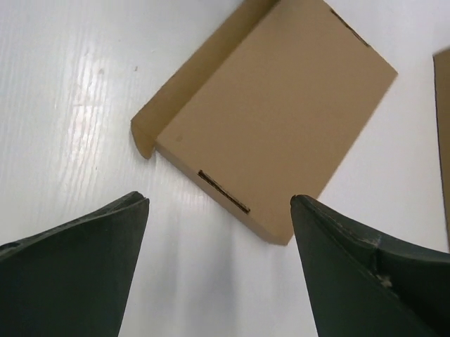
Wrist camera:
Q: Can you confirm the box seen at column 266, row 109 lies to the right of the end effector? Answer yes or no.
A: yes
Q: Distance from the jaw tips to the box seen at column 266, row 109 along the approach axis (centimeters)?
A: 9.8 cm
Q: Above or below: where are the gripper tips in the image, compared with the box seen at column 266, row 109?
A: below
